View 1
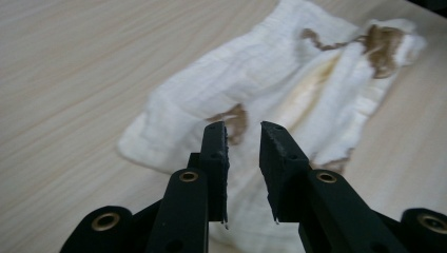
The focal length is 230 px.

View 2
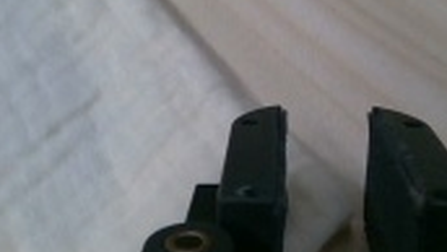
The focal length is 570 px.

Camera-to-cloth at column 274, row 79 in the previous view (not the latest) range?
22.1 cm
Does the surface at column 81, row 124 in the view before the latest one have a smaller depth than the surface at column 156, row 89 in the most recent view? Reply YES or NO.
NO
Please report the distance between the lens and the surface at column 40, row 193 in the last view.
13.2 cm
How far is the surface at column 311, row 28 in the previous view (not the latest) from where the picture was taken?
26.2 cm
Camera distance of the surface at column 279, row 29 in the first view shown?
25.9 cm
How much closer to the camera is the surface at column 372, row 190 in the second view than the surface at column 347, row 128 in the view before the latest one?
10.6 cm
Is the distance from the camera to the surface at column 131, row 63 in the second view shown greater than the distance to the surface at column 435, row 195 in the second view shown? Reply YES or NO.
YES
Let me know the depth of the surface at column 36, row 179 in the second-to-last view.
16.4 cm
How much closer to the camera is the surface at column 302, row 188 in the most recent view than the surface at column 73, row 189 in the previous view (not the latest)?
6.3 cm
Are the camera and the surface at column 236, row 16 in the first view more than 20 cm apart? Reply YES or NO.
YES
